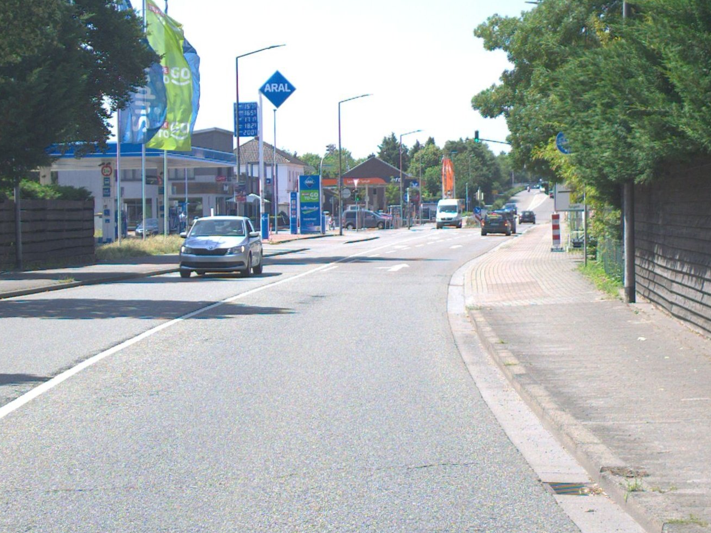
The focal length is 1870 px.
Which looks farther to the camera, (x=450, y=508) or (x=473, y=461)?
(x=473, y=461)

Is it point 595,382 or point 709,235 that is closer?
point 595,382

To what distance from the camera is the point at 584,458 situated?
11758mm

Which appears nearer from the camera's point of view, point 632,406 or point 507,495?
point 507,495

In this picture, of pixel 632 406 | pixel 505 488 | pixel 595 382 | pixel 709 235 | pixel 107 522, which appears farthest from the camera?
pixel 709 235

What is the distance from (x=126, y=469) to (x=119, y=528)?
2.07 meters

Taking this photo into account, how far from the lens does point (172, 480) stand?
33.8ft

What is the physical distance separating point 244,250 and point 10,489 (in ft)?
113

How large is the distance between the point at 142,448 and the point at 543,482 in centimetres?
265

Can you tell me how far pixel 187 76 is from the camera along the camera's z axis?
7192 centimetres

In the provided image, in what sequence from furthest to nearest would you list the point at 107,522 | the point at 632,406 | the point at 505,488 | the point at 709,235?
the point at 709,235, the point at 632,406, the point at 505,488, the point at 107,522

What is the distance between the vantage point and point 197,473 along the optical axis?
1064cm

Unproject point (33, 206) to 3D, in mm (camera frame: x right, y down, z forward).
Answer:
(-8401, -1545, 48476)

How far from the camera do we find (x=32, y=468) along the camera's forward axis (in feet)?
35.1

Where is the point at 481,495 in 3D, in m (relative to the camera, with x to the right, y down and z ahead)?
(0.67, 1.22, 10.07)

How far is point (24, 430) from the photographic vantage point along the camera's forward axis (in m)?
12.6

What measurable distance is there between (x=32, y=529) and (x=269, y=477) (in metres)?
2.08

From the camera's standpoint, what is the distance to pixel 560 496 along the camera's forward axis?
10.1m

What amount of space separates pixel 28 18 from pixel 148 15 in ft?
110

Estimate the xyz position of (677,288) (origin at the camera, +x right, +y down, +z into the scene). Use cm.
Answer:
(439, 30, 2556)

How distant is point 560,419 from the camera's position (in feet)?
43.6

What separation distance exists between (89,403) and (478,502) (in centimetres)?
512

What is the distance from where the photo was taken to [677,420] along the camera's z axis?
12848mm
